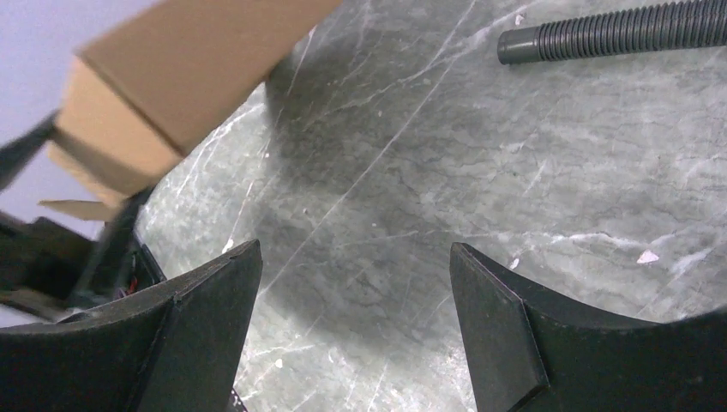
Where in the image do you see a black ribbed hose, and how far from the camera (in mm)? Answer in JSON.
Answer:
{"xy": [617, 34], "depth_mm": 225}

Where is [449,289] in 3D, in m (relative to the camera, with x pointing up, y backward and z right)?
(-0.065, -0.282, 0.060)

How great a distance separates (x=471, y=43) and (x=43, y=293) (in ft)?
1.160

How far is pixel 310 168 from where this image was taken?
0.411 metres

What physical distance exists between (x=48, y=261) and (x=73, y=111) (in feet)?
0.323

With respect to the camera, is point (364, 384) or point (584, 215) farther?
point (364, 384)

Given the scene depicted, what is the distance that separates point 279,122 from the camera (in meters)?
0.465

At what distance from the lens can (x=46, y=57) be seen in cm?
68.1

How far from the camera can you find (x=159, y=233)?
0.636m

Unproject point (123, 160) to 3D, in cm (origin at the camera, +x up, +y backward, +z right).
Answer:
(2.8, -23.2, -15.6)

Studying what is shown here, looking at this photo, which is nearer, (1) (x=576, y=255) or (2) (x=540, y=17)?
(1) (x=576, y=255)

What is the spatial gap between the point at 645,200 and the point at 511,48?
0.439 ft

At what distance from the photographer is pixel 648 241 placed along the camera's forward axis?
211mm

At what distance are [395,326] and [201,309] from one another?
23.2 cm

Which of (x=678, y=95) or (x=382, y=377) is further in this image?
(x=382, y=377)

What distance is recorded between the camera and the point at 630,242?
8.54 inches

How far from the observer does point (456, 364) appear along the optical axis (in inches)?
10.56

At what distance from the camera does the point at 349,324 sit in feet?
1.104
